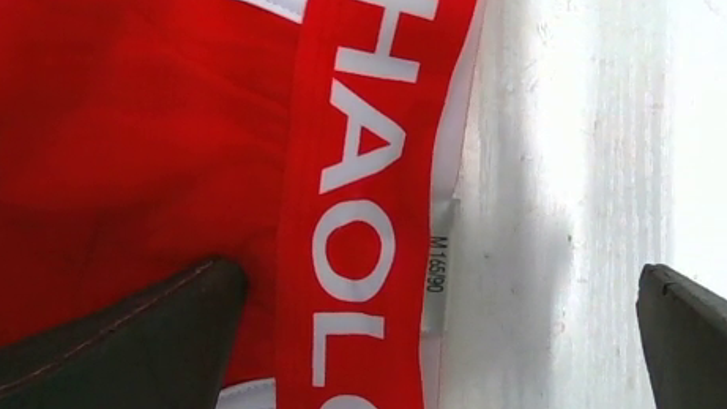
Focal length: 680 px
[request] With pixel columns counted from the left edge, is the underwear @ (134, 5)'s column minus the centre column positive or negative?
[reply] negative
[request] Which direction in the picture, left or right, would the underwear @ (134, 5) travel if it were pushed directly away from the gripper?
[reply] left
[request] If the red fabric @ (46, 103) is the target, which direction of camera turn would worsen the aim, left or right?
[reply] right
